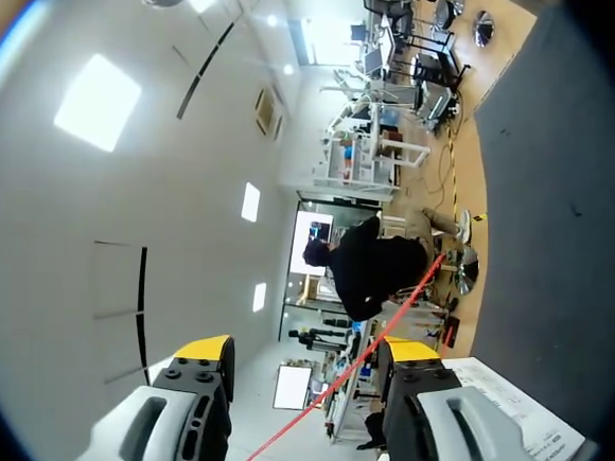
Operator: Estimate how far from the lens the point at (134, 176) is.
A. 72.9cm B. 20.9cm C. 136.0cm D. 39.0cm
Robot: C. 136.0cm
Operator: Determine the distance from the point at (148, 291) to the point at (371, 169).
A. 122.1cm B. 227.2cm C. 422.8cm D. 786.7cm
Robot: C. 422.8cm
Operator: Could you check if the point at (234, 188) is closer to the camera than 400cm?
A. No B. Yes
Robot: B. Yes
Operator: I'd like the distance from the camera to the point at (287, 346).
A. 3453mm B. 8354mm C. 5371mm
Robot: C. 5371mm
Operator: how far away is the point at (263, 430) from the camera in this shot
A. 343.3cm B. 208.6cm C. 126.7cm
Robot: B. 208.6cm
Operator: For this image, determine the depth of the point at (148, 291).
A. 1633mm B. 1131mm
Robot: A. 1633mm
